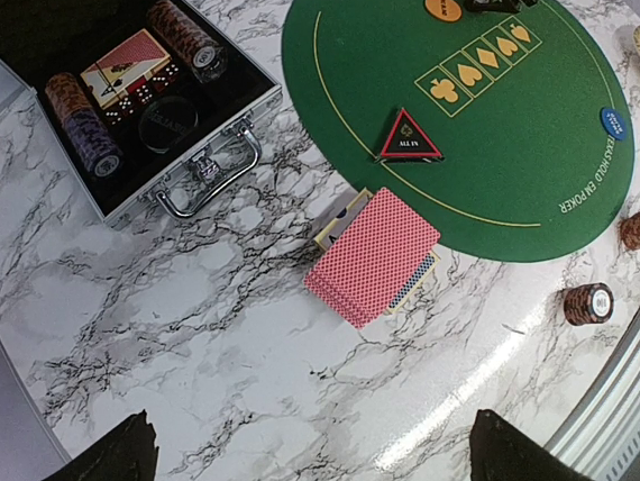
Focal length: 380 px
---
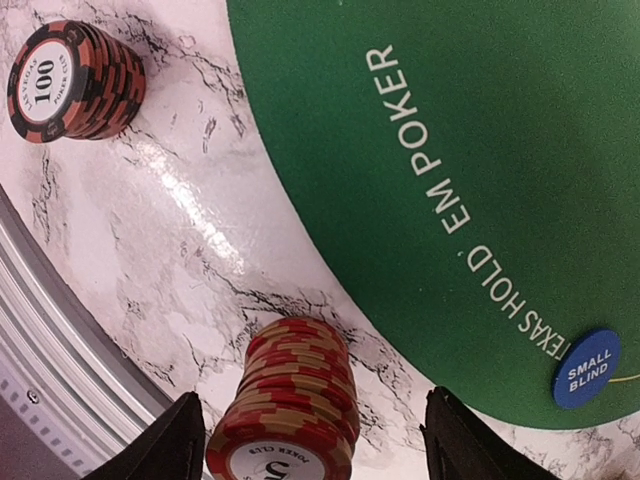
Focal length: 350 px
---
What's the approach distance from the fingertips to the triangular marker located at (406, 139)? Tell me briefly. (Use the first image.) I'd say 29.3 cm.
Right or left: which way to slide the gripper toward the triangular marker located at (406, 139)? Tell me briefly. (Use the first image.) Confirmed: right.
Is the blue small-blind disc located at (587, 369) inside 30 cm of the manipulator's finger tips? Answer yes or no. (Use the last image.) yes
